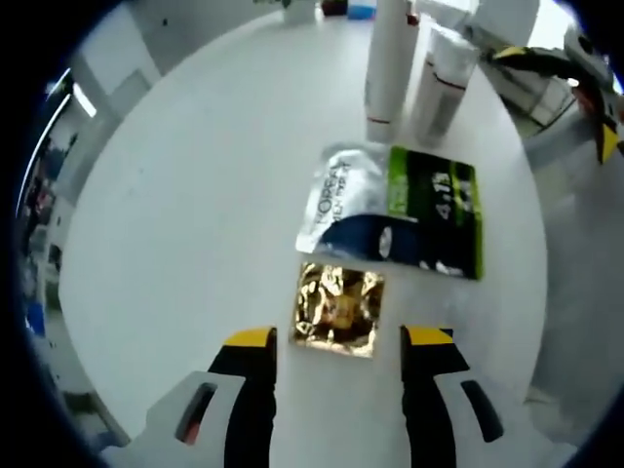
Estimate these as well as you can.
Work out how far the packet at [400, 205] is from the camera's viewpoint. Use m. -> 0.16 m
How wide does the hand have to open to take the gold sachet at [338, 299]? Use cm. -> 6 cm
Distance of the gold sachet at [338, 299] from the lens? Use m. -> 0.15 m
